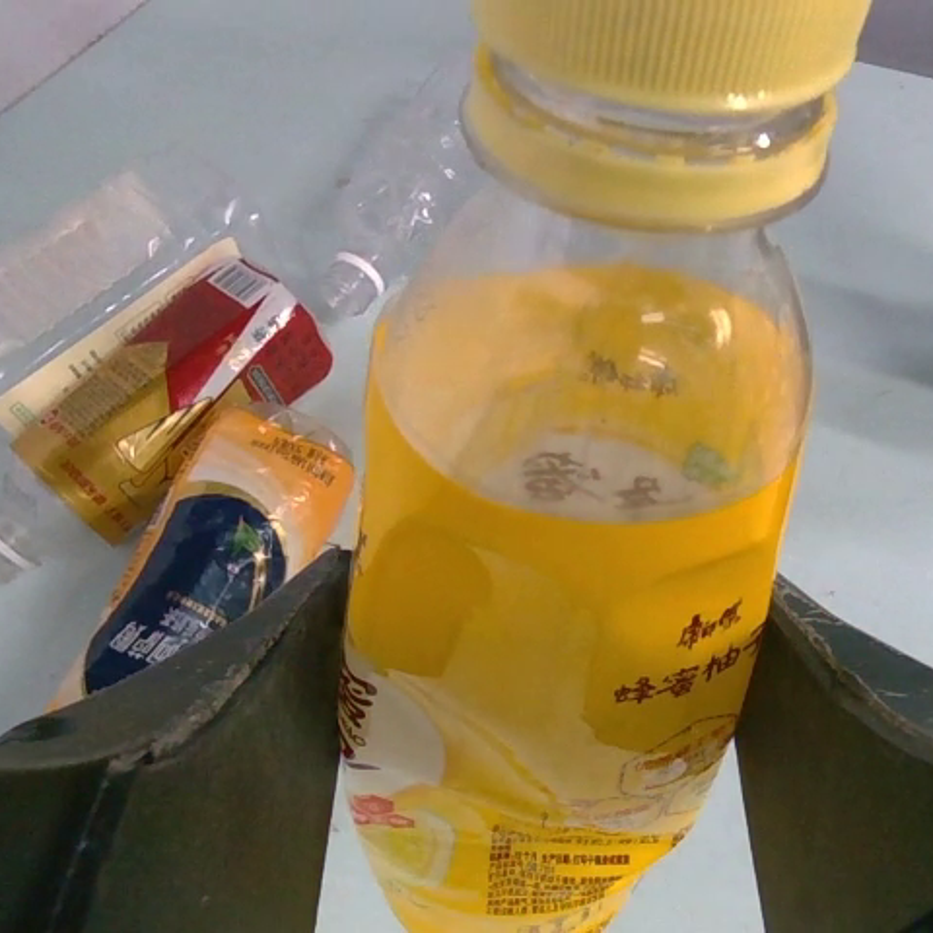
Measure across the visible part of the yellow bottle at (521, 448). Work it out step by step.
Real size: about 5.2 cm
Endpoints: (367, 427), (790, 487)
Size in the image = sqrt((790 - 367)^2 + (487 - 427)^2) = 427 px
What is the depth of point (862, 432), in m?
0.419
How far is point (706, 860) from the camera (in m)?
0.317
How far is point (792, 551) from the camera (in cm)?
38.6
